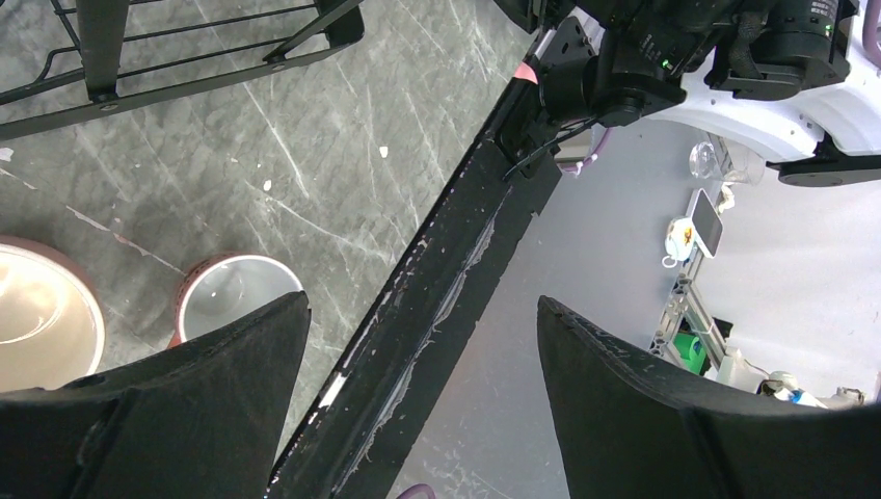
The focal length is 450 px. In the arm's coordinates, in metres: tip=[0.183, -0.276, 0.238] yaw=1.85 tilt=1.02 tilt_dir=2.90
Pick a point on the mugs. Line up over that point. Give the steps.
Mugs: at (234, 296)
Going straight down, the gripper lands at: (276, 271)
Gap right in the picture ≈ -0.002 m
Gap up in the picture ≈ -0.025 m
Picture right, in the arm's axes = (cos(yaw), sin(yaw)) = (cos(1.85), sin(1.85)) = (-0.276, 0.961)
Picture up, in the arm's axes = (-sin(yaw), cos(yaw)) = (-0.961, -0.276)
Move = gap right * picture right + gap up * picture up = -0.002 * (-0.276, 0.961) + (-0.025) * (-0.961, -0.276) = (0.025, 0.005) m
New position = tip + move = (0.183, -0.276) + (0.025, 0.005) = (0.208, -0.271) m
Length of the move = sqrt(0.025^2 + 0.005^2) = 0.025 m
Lined up before moving (within 0.02 m)? 0.025 >= 0.02, so no
